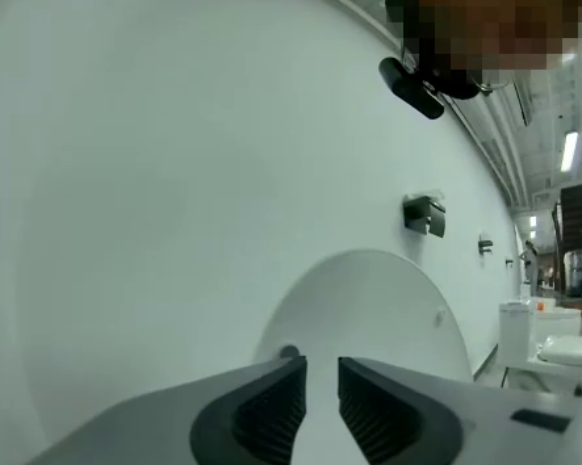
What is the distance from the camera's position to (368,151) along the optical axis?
65.2cm

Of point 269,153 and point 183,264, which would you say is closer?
point 183,264

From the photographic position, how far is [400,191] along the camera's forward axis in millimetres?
697

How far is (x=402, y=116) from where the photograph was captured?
0.859 metres

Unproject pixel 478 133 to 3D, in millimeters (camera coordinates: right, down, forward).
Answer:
(2334, -1407, 1784)

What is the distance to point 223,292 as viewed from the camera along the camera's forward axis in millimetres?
372

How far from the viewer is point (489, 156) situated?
6.902 ft

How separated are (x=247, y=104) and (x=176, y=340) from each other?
55.4 cm

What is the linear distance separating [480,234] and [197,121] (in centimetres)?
191.2

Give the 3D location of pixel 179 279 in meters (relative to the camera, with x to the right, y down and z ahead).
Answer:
(-0.208, 0.080, 0.344)

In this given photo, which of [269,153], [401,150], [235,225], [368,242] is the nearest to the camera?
[235,225]

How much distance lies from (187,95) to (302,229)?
0.428 meters

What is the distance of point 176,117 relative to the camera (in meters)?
0.399

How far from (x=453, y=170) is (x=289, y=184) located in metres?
1.320

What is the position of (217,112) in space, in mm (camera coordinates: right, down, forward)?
(-179, -286, 441)

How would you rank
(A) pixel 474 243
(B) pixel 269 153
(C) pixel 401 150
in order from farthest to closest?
(A) pixel 474 243 > (C) pixel 401 150 > (B) pixel 269 153

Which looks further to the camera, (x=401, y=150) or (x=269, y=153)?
(x=401, y=150)

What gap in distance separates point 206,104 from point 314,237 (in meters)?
0.414

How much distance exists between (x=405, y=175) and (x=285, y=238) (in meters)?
0.620

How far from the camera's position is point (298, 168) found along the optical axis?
50.7 cm

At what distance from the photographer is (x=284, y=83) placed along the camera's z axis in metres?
0.548

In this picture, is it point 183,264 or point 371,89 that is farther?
point 371,89

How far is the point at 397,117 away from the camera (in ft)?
2.712
